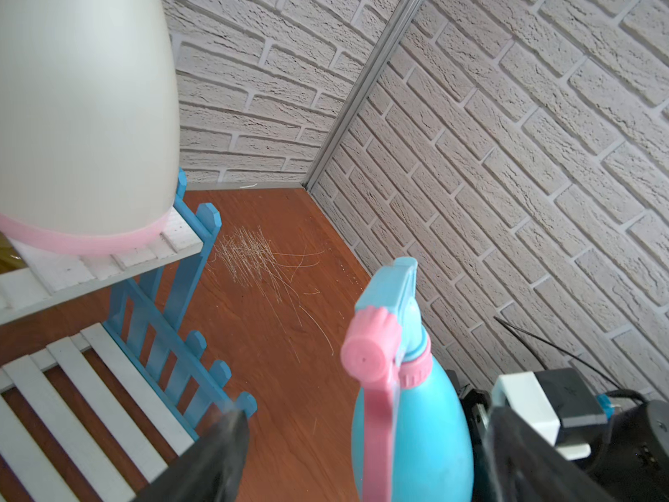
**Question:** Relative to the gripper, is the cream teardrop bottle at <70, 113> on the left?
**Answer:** yep

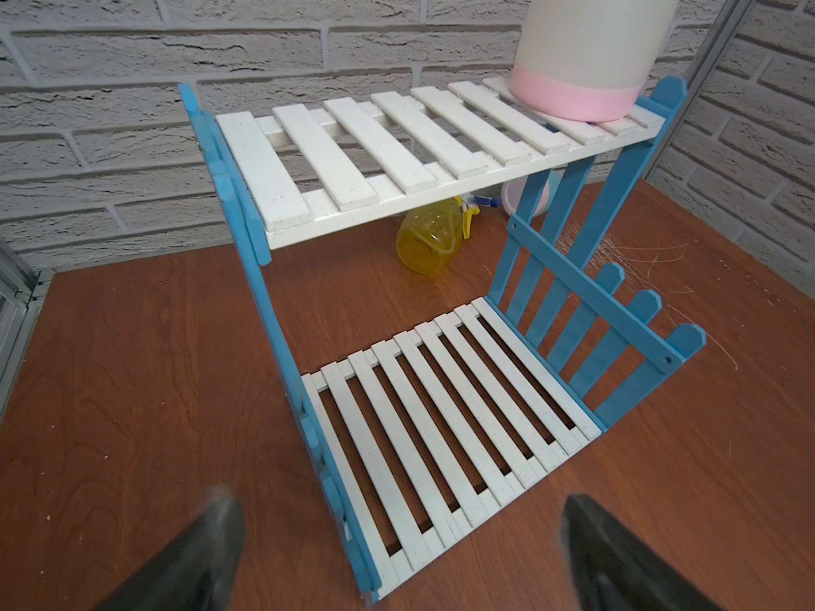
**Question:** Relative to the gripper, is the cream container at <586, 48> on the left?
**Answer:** nope

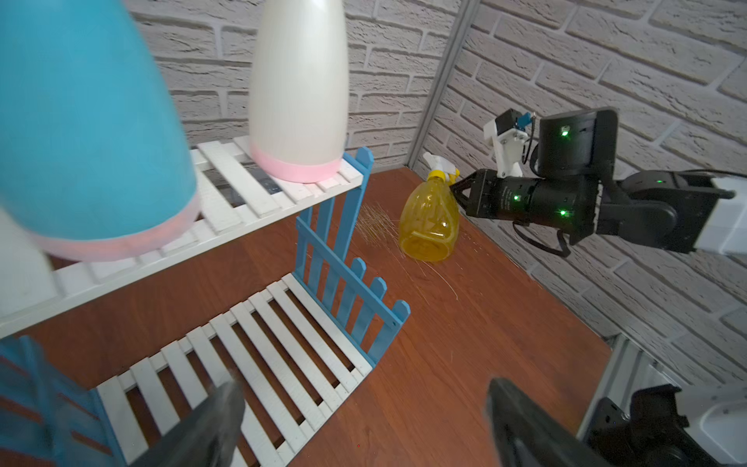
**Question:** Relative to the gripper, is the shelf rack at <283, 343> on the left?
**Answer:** yep

